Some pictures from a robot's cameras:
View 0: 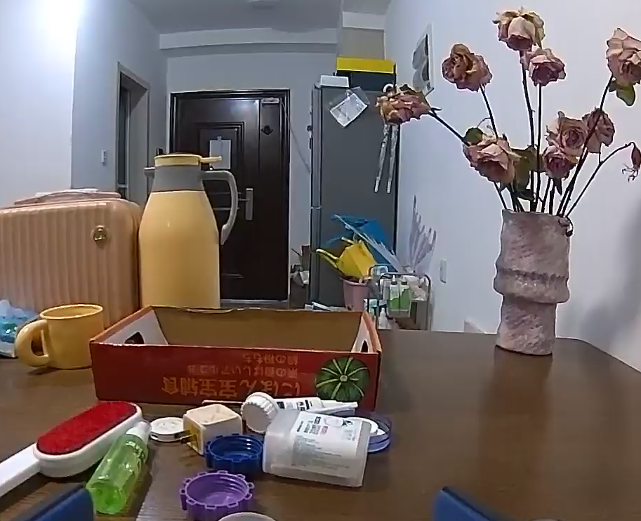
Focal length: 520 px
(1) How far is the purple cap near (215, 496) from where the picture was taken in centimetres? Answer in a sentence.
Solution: In camera coordinates, the purple cap near (215, 496) has a depth of 35.8 centimeters.
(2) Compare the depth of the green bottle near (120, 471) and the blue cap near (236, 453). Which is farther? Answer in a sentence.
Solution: Ranking the green bottle near (120, 471) and the blue cap near (236, 453) by depth, the farther comes out as the blue cap.
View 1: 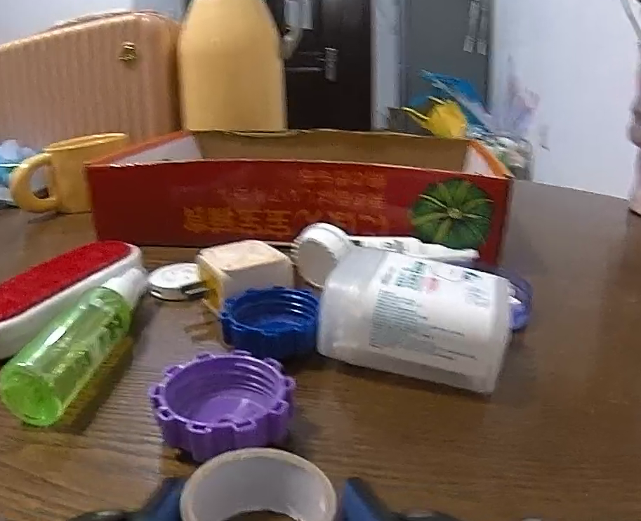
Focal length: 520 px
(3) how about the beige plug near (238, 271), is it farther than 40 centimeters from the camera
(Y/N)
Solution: N
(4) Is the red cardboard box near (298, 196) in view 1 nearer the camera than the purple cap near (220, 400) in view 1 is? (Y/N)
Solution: N
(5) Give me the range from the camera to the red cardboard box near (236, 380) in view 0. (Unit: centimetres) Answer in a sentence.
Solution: The red cardboard box near (236, 380) in view 0 lies at roughly 55.2 centimeters from the camera.
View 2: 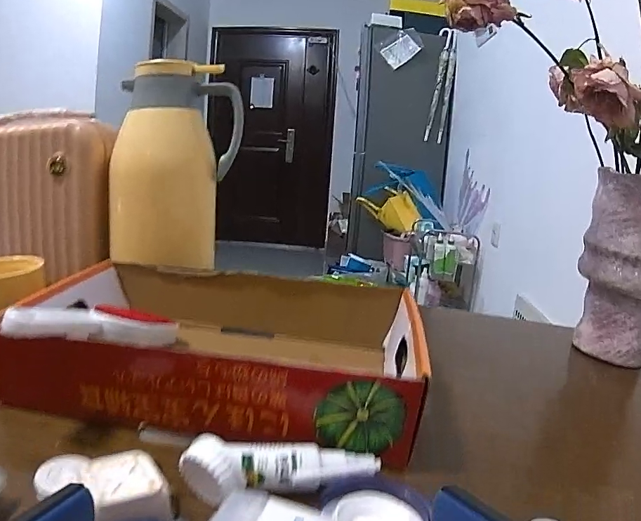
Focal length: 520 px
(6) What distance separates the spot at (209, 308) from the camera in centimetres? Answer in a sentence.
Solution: The spot at (209, 308) appears at a camera distance of 55.9 centimeters.
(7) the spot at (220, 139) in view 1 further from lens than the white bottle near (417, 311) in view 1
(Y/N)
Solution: Y
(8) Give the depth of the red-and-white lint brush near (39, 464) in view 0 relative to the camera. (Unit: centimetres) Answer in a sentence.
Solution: The camera sees the red-and-white lint brush near (39, 464) in view 0 at a depth of 36.6 centimeters.
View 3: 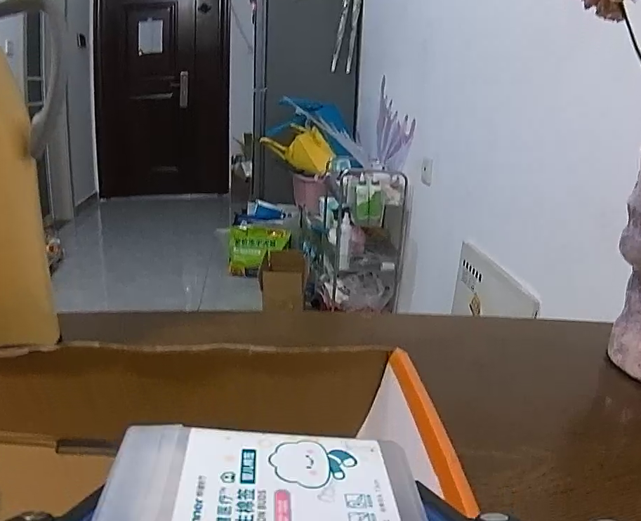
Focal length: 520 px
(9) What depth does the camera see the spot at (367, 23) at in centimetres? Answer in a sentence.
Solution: Looking through the camera, the spot at (367, 23) is about 252.9 centimeters away.
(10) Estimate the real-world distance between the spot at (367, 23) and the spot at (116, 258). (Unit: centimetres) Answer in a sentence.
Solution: A straight line from the spot at (367, 23) to the spot at (116, 258) would be 198.2 centimeters long.
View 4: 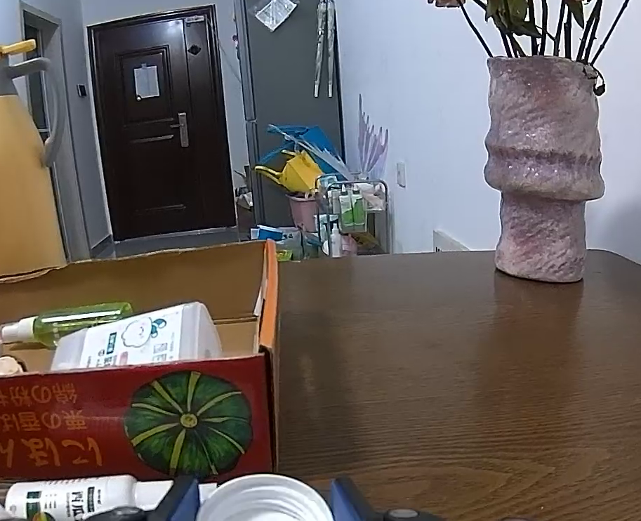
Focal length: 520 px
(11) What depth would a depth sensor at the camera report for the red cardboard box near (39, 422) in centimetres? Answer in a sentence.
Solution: The distance between the lens and the red cardboard box near (39, 422) is 21.3 centimeters.
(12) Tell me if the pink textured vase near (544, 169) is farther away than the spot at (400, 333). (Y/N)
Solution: Y
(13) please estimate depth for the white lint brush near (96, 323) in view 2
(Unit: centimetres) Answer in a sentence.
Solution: The white lint brush near (96, 323) in view 2 appears at a camera distance of 38.2 centimeters.
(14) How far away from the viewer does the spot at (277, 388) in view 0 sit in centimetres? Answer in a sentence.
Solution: The spot at (277, 388) in view 0 lies at roughly 55.4 centimeters from the camera.
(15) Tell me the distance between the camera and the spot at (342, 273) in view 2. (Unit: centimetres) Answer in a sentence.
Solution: The camera's distance to the spot at (342, 273) in view 2 comes out to 307.1 centimeters.
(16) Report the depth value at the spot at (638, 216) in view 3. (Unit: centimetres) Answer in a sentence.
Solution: Measured from the camera, the spot at (638, 216) in view 3 is 39.6 centimeters away.
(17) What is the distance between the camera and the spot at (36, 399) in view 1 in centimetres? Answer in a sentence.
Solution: The spot at (36, 399) in view 1 has a depth from the camera of 19.0 centimeters.
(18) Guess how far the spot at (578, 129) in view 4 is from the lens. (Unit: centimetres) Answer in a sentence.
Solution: The camera is separated from the spot at (578, 129) in view 4 by 48.3 centimeters.
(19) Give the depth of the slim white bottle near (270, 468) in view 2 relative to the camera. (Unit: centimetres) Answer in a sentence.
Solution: The camera's distance to the slim white bottle near (270, 468) in view 2 comes out to 28.4 centimeters.
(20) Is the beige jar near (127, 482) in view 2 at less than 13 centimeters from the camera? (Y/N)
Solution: N
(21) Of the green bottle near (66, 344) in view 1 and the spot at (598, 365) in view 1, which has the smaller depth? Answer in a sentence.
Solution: Measured from the camera, the closer of the green bottle near (66, 344) in view 1 and the spot at (598, 365) in view 1 is the green bottle near (66, 344) in view 1.
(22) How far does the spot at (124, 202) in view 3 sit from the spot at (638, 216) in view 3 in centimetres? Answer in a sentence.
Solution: The actual distance between the spot at (638, 216) in view 3 and the spot at (124, 202) in view 3 is close to 452.9 centimeters.
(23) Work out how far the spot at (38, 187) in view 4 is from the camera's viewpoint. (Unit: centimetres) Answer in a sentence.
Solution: The distance from the camera to the spot at (38, 187) in view 4 is 51.1 centimeters.
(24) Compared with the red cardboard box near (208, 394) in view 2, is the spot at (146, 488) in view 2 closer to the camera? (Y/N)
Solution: Y
